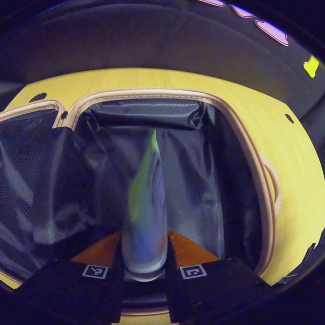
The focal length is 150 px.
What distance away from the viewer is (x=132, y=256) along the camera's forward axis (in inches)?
3.05

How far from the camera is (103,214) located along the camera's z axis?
0.161m

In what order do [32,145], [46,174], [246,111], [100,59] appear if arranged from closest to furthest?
[46,174], [32,145], [100,59], [246,111]

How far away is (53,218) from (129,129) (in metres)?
0.181

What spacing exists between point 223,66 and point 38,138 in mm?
488

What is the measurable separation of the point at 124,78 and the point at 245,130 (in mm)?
315

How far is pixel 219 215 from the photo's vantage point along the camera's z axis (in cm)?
18.5

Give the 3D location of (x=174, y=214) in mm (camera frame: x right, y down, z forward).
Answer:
(17, 77, 177)

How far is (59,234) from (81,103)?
18.6cm

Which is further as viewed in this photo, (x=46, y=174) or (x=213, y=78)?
(x=213, y=78)

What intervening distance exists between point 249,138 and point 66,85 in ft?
1.400

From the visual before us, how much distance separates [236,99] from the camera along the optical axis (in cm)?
35.5

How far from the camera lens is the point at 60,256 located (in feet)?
0.239

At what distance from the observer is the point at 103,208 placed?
16.5 cm

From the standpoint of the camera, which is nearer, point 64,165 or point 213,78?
point 64,165

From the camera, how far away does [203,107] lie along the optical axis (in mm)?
211

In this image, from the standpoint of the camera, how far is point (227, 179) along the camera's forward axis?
192 mm

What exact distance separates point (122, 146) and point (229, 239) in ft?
0.723

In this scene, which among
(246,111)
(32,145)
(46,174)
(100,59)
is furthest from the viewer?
(246,111)

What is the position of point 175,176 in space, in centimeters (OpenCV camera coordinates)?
(1.9, 2.3, 20.0)

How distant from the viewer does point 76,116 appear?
15.7 centimetres

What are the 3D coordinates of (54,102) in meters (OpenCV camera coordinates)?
(-0.160, -0.107, 0.155)

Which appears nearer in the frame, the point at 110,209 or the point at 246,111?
the point at 110,209
